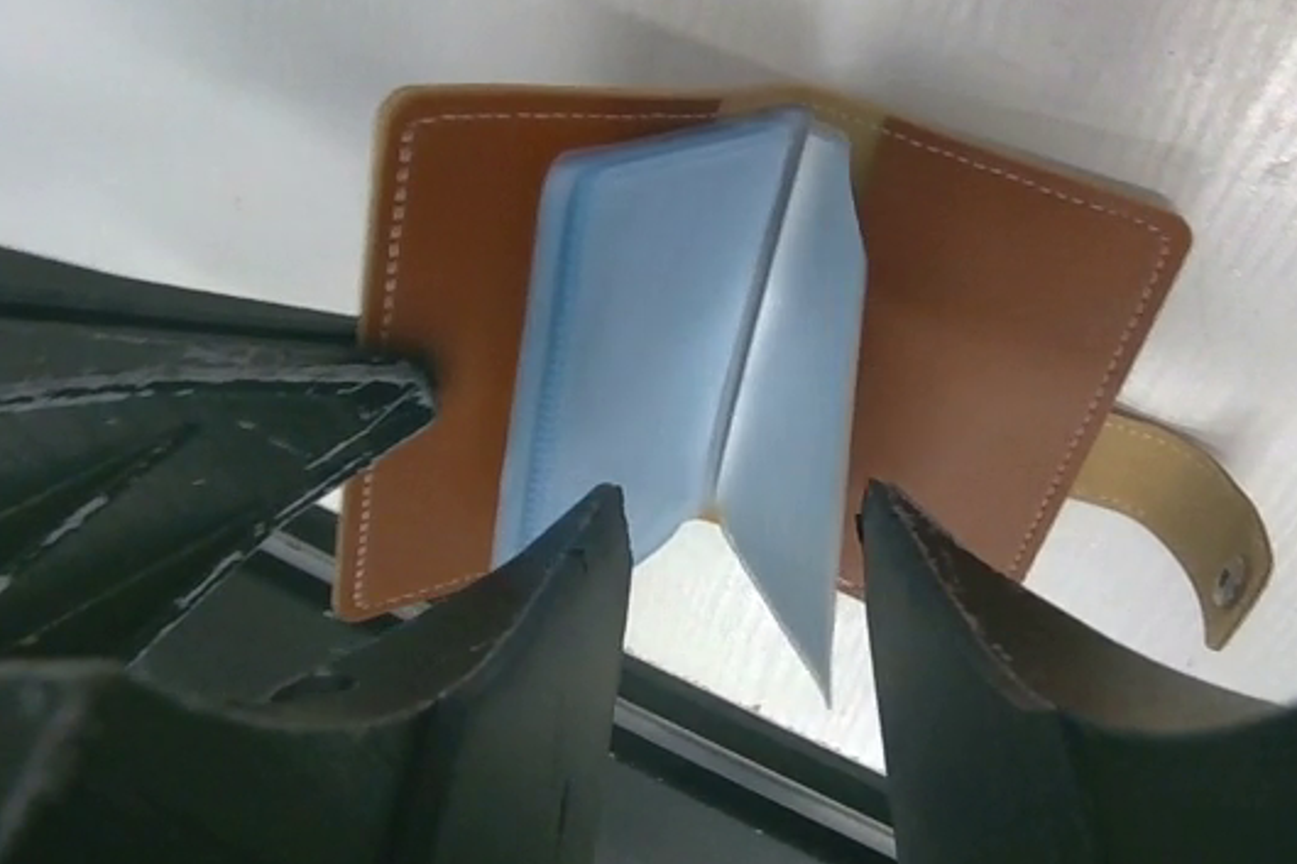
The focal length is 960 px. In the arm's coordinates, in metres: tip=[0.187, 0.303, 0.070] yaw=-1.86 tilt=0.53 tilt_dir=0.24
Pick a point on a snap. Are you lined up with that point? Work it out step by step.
Snap: at (1232, 583)
Where the gripper would land: (804, 402)
Error right in the image ≈ 0.083 m
Error up in the image ≈ -0.031 m
Image right, in the arm's axes = (cos(yaw), sin(yaw)) = (cos(-1.86), sin(-1.86)) = (-0.285, -0.958)
Image up, in the arm's axes = (-sin(yaw), cos(yaw)) = (0.958, -0.285)
Move = error right × image right + error up × image up = 0.083 × (-0.285, -0.958) + (-0.031) × (0.958, -0.285) = (-0.053, -0.071) m
Target = tip + move = (0.187, 0.303) + (-0.053, -0.071) = (0.134, 0.232) m
Length of the move = √((-0.053)² + (-0.071)²) = 0.089 m
Lined up (within 0.02 m)? 0.089 ≥ 0.02, so no
